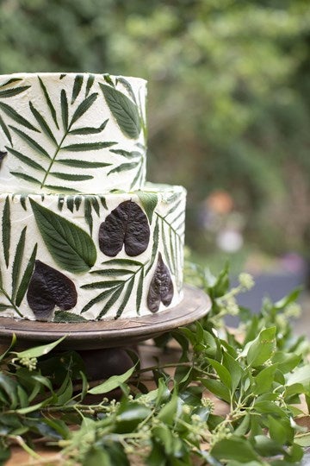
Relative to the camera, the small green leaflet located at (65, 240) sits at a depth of 71.1 centimetres.
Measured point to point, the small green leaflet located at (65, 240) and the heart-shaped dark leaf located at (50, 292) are 4.3 centimetres apart.
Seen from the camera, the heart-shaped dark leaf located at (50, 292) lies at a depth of 71.8 centimetres.
